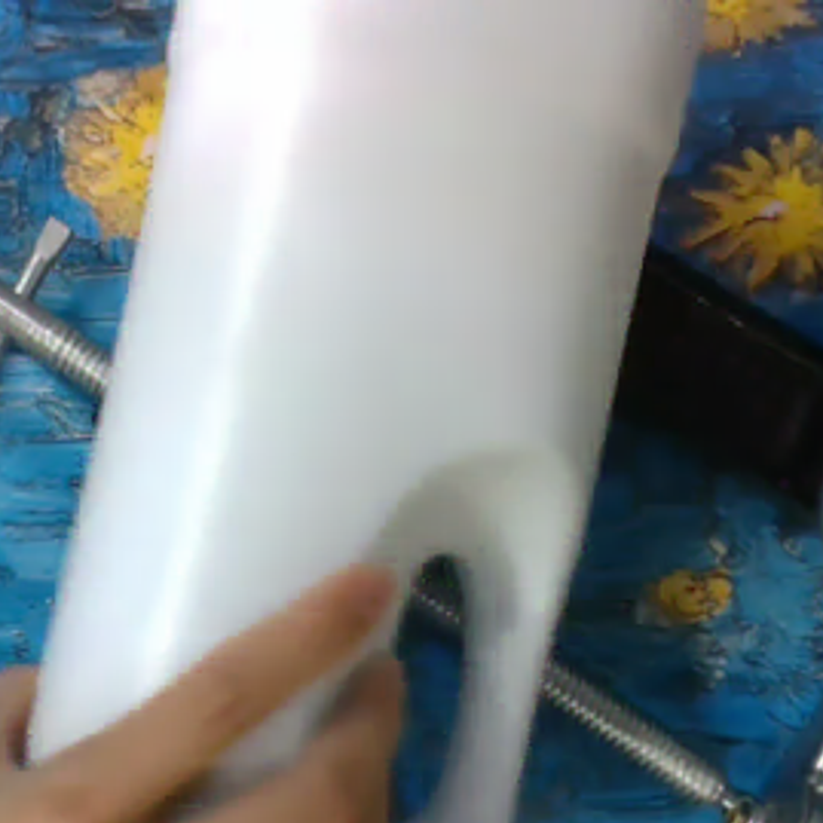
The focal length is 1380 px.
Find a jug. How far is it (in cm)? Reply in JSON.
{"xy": [417, 142], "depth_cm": 27.0}
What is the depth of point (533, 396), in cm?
28.9
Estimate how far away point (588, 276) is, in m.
0.290
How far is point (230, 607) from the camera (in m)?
0.274
